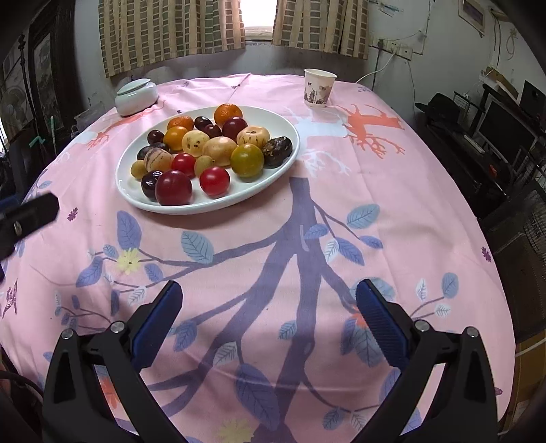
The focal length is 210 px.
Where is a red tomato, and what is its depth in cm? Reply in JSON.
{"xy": [215, 179], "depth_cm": 21.0}
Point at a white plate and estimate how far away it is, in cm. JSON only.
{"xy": [247, 189], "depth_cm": 19.1}
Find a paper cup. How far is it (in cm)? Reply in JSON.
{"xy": [319, 82], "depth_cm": 36.2}
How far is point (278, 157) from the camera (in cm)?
23.9
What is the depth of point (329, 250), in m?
0.188
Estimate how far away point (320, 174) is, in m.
0.258
